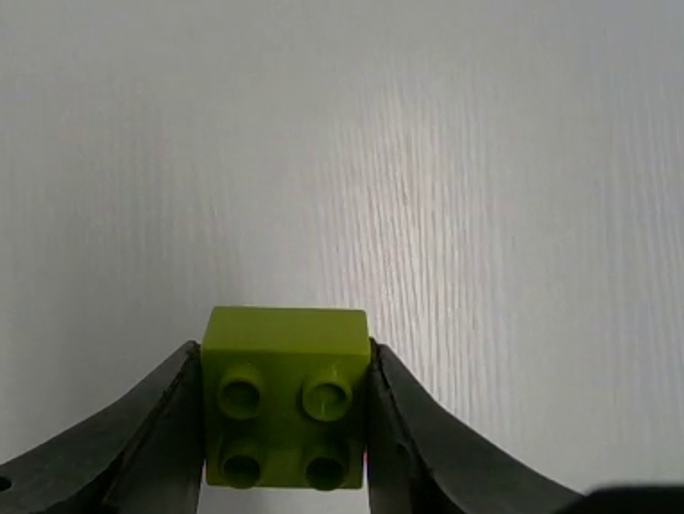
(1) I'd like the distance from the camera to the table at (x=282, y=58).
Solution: 31.2 cm
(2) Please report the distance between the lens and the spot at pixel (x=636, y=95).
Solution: 32.3 cm
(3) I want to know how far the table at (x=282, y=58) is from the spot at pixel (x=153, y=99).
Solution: 5.9 cm
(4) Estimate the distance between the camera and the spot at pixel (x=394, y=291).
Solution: 30.9 cm
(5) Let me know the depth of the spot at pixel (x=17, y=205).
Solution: 29.9 cm
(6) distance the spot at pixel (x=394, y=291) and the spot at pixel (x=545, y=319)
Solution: 6.8 cm
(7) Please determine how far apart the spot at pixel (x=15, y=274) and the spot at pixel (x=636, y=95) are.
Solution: 28.7 cm
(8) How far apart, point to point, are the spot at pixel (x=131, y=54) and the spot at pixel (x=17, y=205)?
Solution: 8.2 cm
